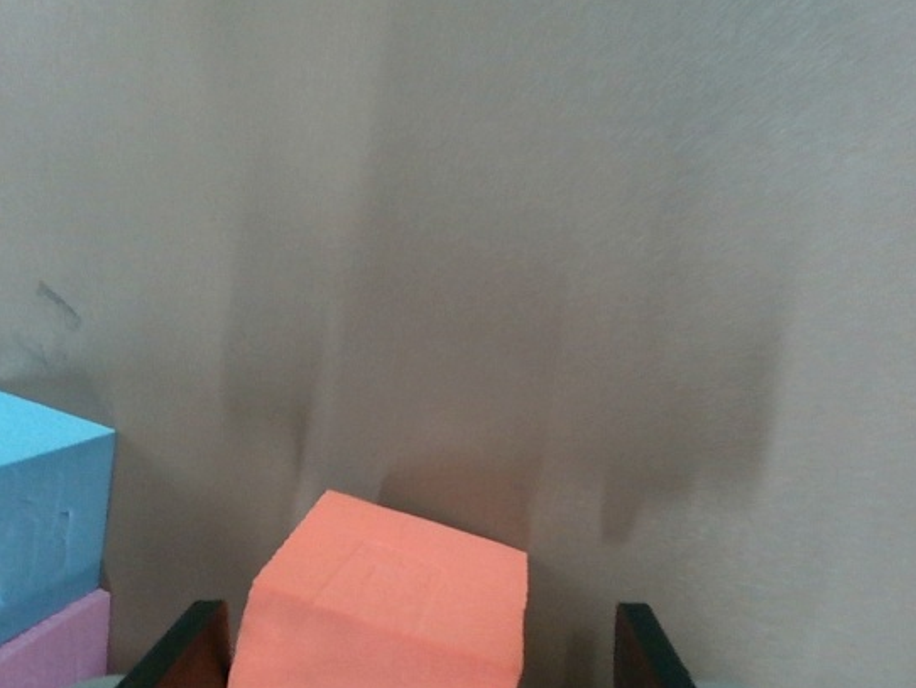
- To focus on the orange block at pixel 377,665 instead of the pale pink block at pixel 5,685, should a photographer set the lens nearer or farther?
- Nearer.
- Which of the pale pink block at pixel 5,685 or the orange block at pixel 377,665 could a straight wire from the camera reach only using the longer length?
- The pale pink block.
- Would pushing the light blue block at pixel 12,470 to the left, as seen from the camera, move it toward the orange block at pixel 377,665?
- No.
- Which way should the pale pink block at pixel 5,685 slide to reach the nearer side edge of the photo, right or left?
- Left.
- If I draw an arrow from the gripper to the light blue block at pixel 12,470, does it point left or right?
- Left.
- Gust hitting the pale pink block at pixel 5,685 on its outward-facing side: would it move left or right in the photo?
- Right.
